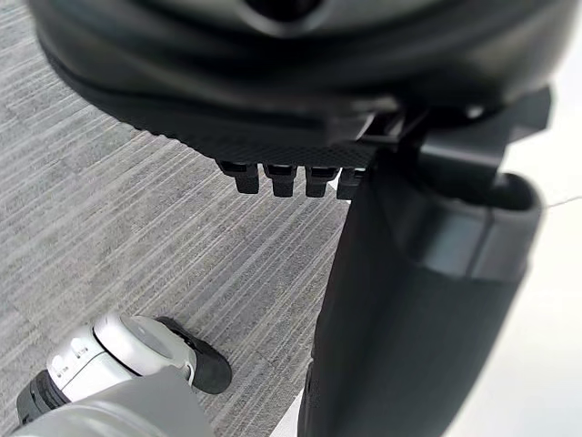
Q1. distance from camera to the spot at pixel (83, 152)?
A1. 57.1 centimetres.

Q2. Please tell me the depth of the spot at pixel (568, 143) as seen from the camera.
A2. 34.4 centimetres.

Q3. Depth-wise, which is further back, the spot at pixel (98, 197) or the spot at pixel (558, 15)?
A3. The spot at pixel (98, 197).

